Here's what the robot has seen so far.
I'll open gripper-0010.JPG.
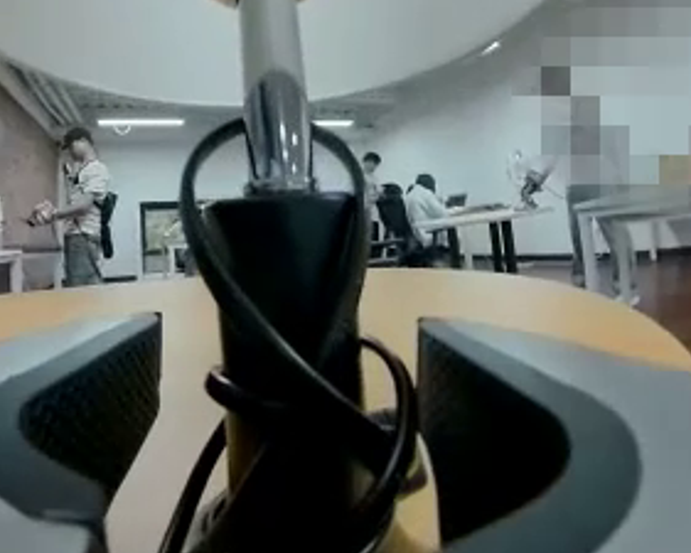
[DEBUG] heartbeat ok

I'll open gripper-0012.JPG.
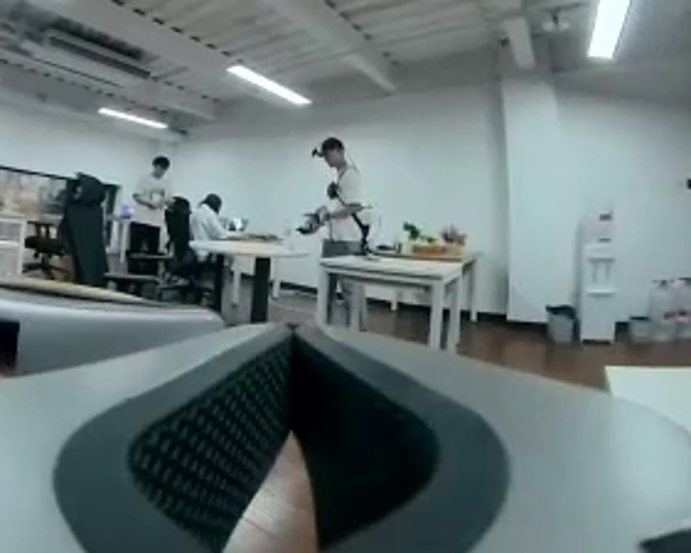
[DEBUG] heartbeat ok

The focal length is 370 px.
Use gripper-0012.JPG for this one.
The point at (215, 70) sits 3.6 m from the camera.
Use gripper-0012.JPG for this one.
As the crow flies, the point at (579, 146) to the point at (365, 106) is 2.4 m.
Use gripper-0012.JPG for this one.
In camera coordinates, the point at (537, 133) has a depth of 3.3 m.
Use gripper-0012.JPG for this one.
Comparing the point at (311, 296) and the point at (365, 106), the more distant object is the point at (311, 296).
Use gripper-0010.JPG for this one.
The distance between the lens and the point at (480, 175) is 4.5 m.
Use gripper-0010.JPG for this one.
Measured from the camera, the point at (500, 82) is 3.9 m away.
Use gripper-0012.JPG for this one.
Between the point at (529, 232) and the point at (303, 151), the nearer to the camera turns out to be the point at (529, 232).
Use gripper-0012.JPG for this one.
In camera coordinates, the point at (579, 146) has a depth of 3.2 m.
